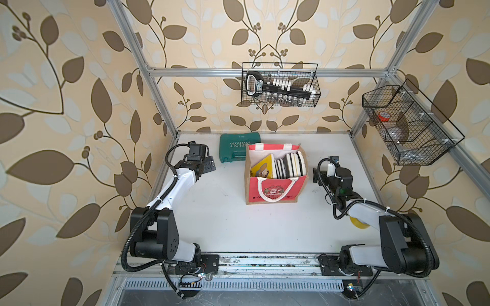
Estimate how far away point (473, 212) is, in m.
0.584
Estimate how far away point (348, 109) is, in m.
1.103
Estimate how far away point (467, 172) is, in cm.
57.0
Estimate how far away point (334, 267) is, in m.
0.737
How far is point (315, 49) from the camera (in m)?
0.858
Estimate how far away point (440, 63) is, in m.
0.684
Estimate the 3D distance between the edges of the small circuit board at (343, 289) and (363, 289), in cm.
6.7
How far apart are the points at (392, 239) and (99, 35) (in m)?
1.111
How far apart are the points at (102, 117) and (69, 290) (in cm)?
55.3
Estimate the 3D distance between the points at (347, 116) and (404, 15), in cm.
52.0
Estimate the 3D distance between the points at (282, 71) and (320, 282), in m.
0.919
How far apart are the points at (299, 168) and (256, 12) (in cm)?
66.3
